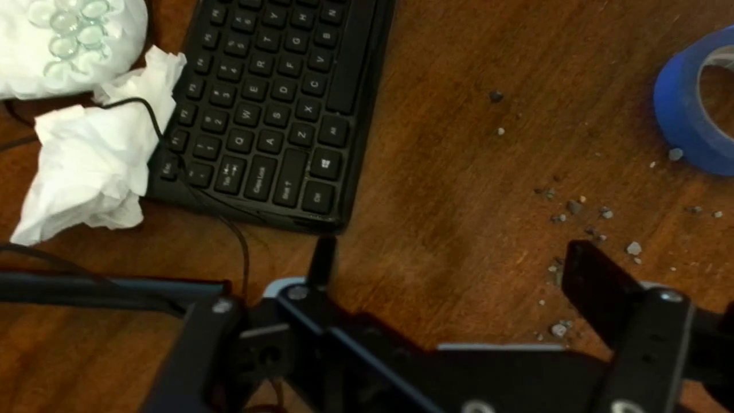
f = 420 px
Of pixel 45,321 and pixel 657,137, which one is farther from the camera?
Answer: Pixel 657,137.
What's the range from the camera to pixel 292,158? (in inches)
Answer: 11.0 inches.
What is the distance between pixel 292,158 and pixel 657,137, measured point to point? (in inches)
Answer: 10.8 inches.
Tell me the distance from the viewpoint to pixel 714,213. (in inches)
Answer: 12.3 inches.
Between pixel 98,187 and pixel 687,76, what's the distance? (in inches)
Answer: 16.0 inches.
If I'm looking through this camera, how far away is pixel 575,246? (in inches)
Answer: 6.1 inches.
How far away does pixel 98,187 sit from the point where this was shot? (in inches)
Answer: 9.7 inches.
